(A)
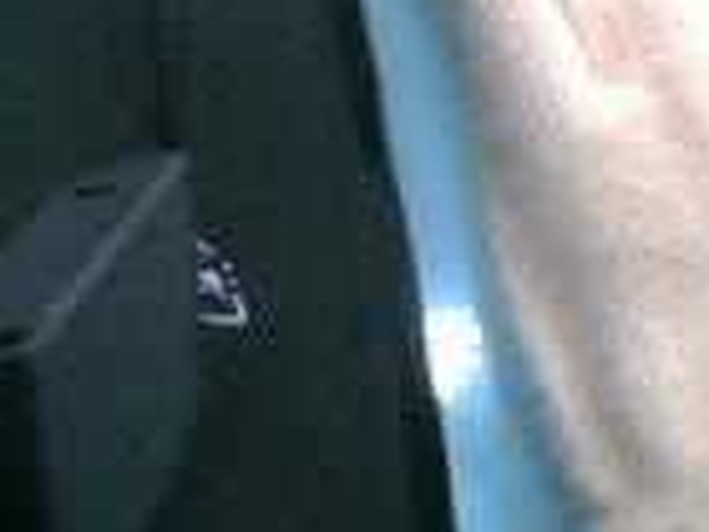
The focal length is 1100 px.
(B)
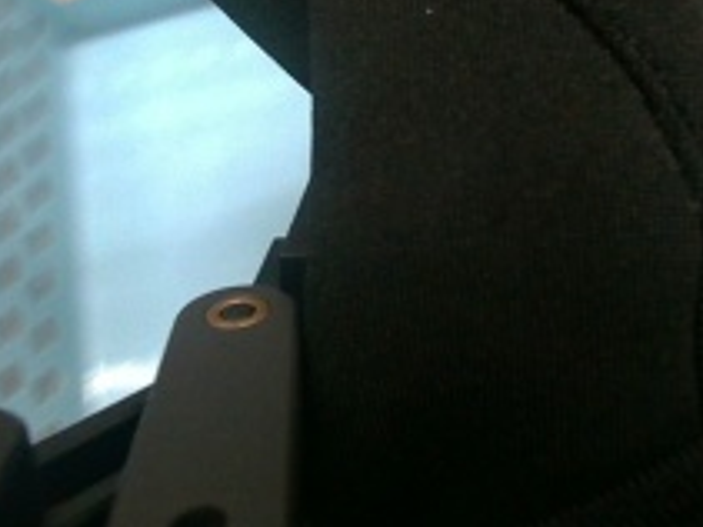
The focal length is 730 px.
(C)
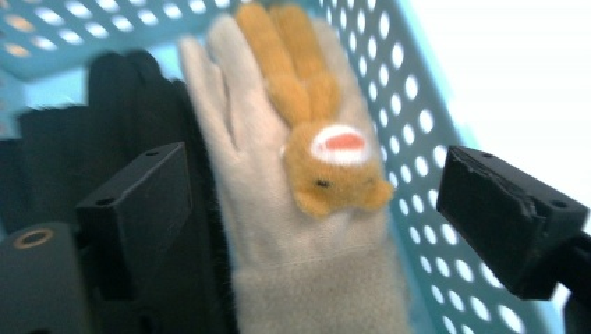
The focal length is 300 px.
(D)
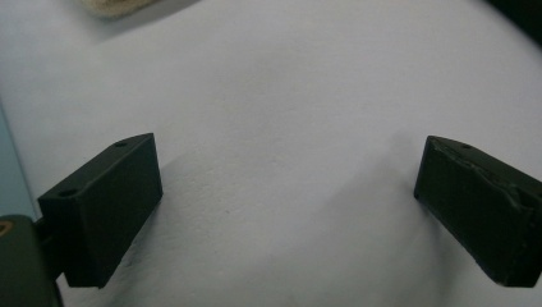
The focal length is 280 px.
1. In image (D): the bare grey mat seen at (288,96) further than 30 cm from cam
no
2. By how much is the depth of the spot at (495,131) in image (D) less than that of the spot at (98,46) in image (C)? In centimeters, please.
6.9
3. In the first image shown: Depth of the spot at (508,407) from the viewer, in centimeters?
15.6
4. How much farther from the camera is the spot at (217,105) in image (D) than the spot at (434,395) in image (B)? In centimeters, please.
4.0
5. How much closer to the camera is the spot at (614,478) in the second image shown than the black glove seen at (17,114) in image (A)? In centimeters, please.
7.3
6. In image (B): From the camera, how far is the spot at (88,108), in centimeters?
26.5
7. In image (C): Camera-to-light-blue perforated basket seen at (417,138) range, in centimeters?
12.7
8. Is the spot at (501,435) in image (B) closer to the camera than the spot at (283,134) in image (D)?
yes
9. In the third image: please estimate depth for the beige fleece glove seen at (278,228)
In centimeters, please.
12.4
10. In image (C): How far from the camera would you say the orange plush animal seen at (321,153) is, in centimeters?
11.8
